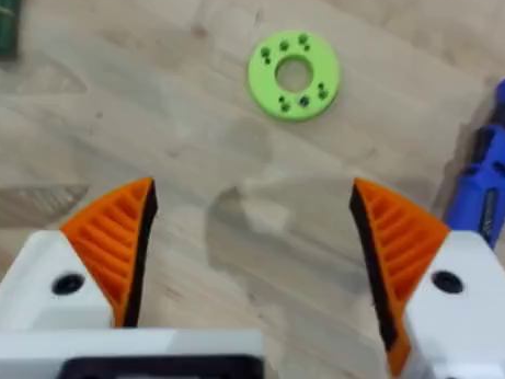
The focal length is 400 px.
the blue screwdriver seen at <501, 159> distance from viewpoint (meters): 0.365
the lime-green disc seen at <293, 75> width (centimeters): 8.8
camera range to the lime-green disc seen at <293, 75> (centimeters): 40.2
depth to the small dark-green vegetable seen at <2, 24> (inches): 15.7
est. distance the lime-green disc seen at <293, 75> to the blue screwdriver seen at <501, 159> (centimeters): 20.8
